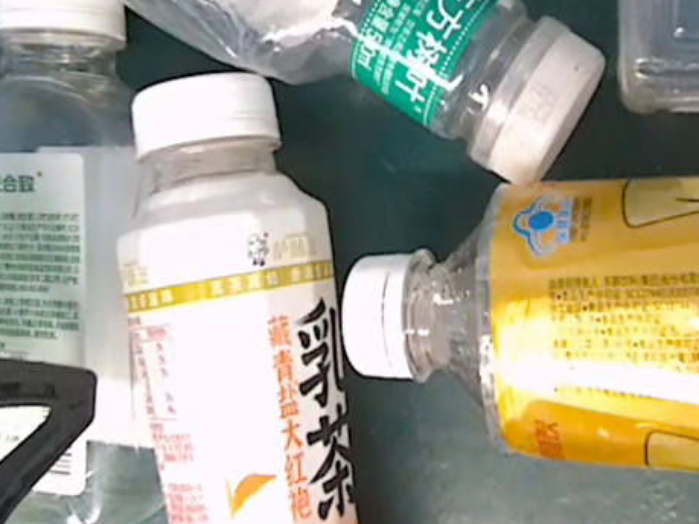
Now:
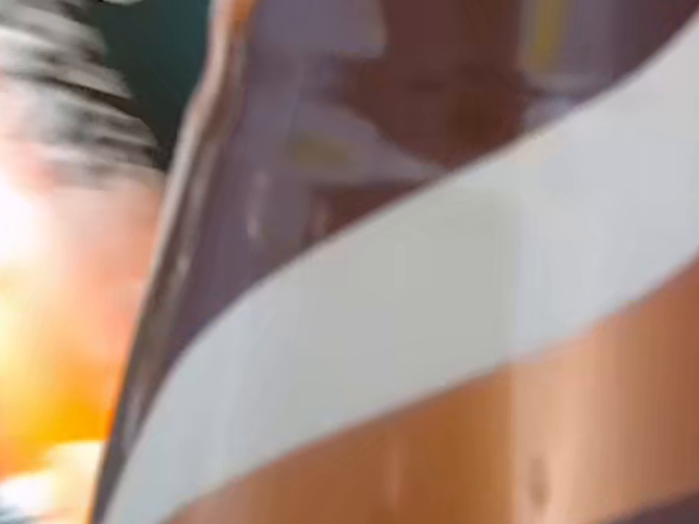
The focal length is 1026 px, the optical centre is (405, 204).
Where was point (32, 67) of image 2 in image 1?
[315, 422]
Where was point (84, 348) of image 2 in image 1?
out of view
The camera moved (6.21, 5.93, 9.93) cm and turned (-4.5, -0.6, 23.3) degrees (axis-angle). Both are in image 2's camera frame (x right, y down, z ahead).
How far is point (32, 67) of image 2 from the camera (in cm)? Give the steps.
Match in image 1: (315, 422)
Lens distortion: small, but non-square pixels can throw off triangulation
Depth ~ 17.5 cm
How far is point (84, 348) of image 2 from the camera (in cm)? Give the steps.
Match in image 1: out of view, so can't triangulate
Depth ~ 17.0 cm
